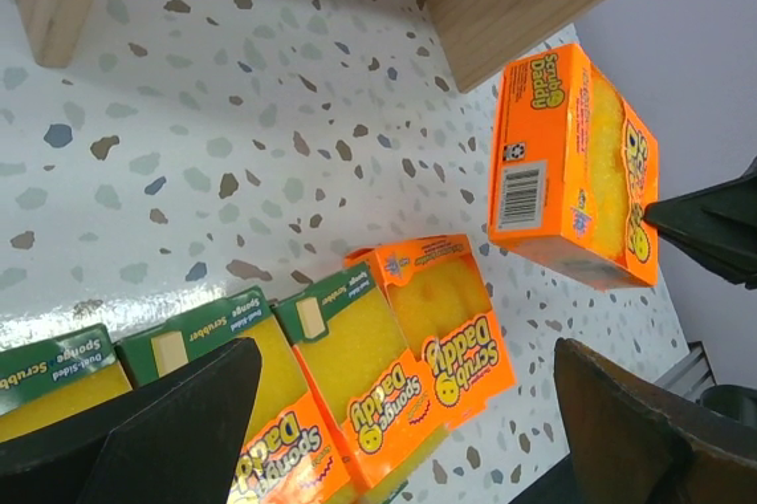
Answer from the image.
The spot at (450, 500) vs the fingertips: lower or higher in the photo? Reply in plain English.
The spot at (450, 500) is lower in the photo.
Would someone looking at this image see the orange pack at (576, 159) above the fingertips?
Yes.
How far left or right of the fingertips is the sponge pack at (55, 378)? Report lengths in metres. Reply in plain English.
The off-center distance of the sponge pack at (55, 378) from the gripper centerline is 0.137 m left.
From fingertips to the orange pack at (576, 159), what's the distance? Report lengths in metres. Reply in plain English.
The distance from the fingertips to the orange pack at (576, 159) is 0.152 m.
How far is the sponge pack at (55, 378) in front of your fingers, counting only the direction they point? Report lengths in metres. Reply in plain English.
The axial distance from the jaws to the sponge pack at (55, 378) is 0.018 m.
